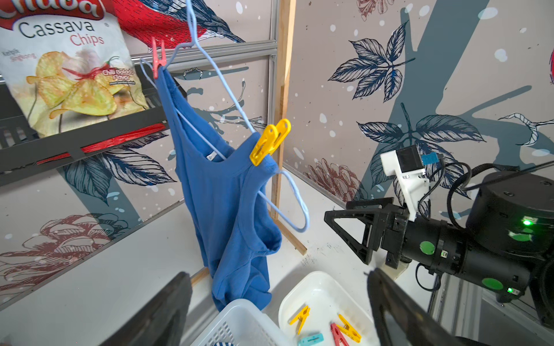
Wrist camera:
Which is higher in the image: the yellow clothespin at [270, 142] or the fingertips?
the yellow clothespin at [270, 142]
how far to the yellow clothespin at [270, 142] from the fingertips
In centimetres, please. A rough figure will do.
10 cm
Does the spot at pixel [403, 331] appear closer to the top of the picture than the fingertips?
no
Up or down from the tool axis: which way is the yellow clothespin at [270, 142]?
up
